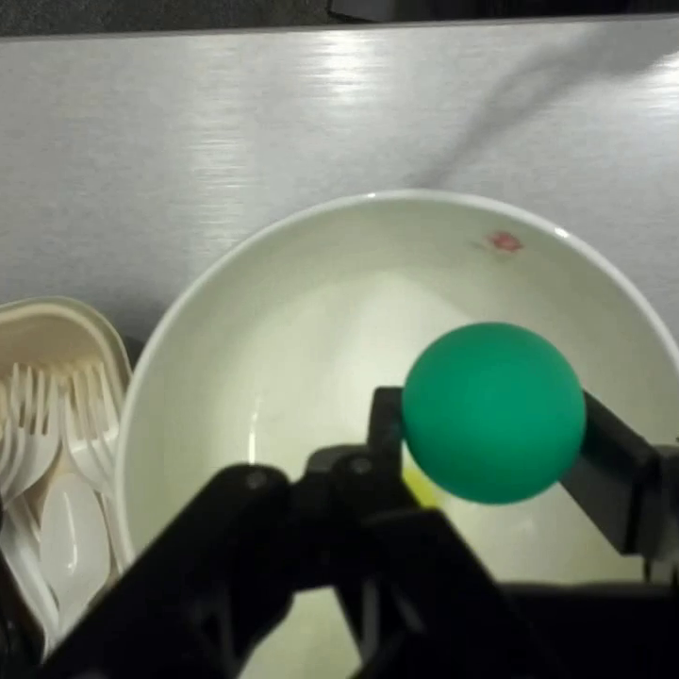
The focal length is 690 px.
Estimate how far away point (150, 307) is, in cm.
28.5
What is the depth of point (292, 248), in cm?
21.6
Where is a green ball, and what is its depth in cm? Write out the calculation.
Pixel: (493, 392)
Edge pixels: (403, 413), (585, 413)
Apparent size = 585 − 403 = 182 px
True size ≈ 3.8 cm
Depth = focal length × true size ÷ apparent size = 690 × 3.8 ÷ 182 = 14.4 cm
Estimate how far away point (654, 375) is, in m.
0.206
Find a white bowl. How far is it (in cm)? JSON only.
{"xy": [301, 326], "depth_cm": 25.7}
